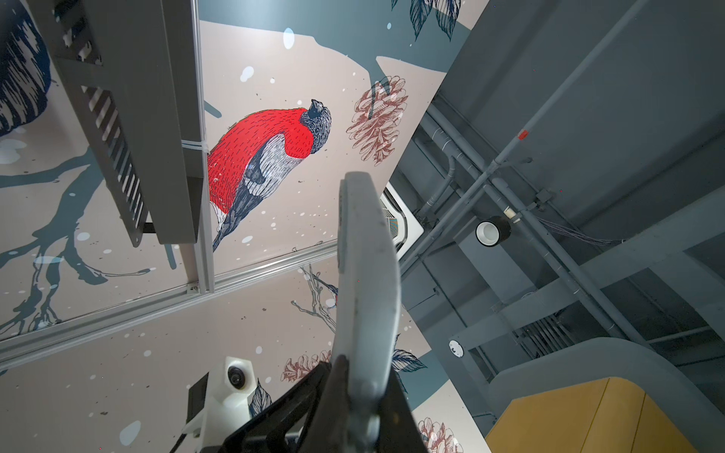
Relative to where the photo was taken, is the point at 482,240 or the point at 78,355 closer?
the point at 78,355

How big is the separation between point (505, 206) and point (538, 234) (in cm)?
25.3

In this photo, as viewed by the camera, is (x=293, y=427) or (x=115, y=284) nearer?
(x=293, y=427)

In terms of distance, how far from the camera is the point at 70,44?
0.503 feet

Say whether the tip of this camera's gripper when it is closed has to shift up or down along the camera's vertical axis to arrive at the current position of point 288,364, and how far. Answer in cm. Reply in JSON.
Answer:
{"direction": "down", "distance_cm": 28.7}

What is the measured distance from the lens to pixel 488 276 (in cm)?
211.4

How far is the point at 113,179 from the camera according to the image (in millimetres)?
222

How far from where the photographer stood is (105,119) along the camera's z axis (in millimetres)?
199

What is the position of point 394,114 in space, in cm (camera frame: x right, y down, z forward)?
(8.1, -24.1, 61.0)

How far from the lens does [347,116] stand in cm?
53.6

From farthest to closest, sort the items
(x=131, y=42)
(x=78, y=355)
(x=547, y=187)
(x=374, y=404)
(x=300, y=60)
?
(x=547, y=187) > (x=78, y=355) > (x=300, y=60) > (x=131, y=42) > (x=374, y=404)

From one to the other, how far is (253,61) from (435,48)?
0.368m

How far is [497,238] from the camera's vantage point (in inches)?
64.71

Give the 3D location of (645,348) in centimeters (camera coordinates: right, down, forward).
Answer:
(138.4, 57.9, 123.4)

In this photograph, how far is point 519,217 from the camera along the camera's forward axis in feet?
5.571

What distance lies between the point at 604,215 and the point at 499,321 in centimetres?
108.6

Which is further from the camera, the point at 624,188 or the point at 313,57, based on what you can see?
the point at 624,188

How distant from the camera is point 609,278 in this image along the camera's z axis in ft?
4.979

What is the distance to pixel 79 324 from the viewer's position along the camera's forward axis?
1.750 ft

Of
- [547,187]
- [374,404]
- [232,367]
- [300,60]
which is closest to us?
[374,404]

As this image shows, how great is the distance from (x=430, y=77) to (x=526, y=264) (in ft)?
6.104

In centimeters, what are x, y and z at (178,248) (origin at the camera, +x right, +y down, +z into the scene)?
(-39.4, 5.4, 55.1)

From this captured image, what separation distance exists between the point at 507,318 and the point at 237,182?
2.140 metres

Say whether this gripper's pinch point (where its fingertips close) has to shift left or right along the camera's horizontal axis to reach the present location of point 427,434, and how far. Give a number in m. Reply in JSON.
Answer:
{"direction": "right", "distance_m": 0.171}

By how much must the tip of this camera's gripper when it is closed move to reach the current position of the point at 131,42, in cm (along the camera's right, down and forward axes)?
(-13.6, -15.0, 5.6)

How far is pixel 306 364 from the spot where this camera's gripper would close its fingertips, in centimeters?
64.9

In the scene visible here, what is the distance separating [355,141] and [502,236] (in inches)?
55.61
